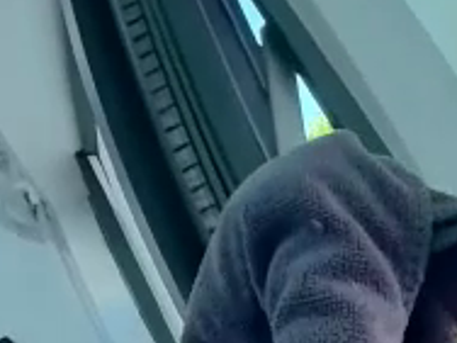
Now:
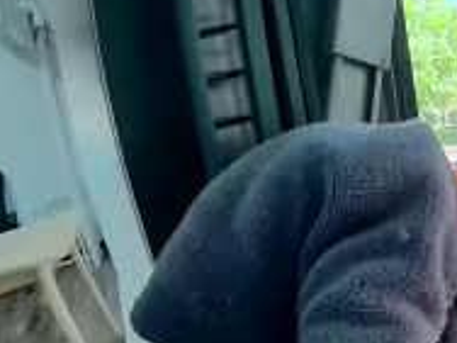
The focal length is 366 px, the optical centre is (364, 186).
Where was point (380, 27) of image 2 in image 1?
hidden
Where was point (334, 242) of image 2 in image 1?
moved
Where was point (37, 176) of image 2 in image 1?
out of view
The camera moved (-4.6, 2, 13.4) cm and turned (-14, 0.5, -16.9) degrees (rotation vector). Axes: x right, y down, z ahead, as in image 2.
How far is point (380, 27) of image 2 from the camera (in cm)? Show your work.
In image 1: hidden, so can't triangulate
Depth: about 15.1 cm
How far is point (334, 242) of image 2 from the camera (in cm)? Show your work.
In image 1: it moved, so can't triangulate
Depth: about 9.5 cm
